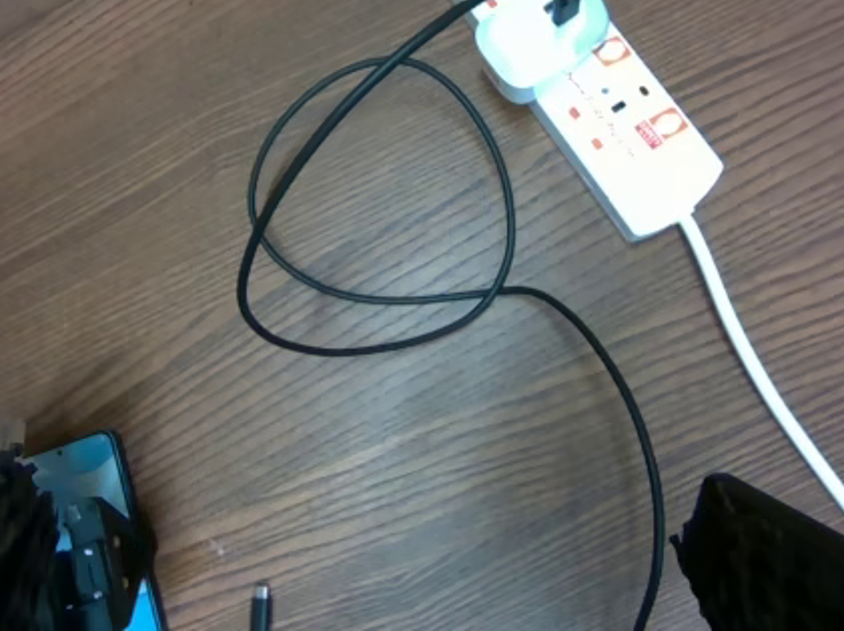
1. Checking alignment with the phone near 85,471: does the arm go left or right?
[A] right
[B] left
B
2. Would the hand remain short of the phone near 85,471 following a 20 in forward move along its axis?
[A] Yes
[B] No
B
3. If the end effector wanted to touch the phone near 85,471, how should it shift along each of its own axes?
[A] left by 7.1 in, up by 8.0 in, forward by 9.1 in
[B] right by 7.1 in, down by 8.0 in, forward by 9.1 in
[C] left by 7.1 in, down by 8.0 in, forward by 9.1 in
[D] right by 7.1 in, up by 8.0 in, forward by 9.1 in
C
